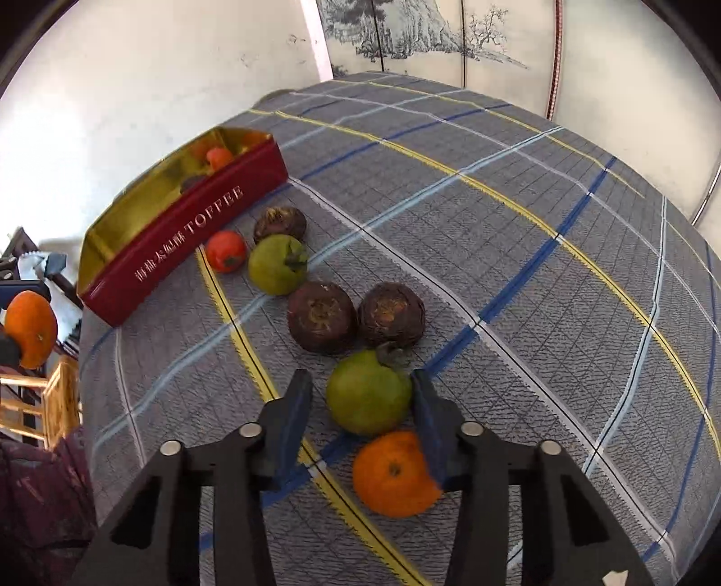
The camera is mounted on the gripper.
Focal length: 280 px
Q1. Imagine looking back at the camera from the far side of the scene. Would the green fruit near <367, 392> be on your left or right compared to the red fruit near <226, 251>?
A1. left

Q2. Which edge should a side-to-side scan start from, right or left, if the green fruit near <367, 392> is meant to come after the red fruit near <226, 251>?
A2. left

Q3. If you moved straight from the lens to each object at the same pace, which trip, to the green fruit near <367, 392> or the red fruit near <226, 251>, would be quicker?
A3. the green fruit

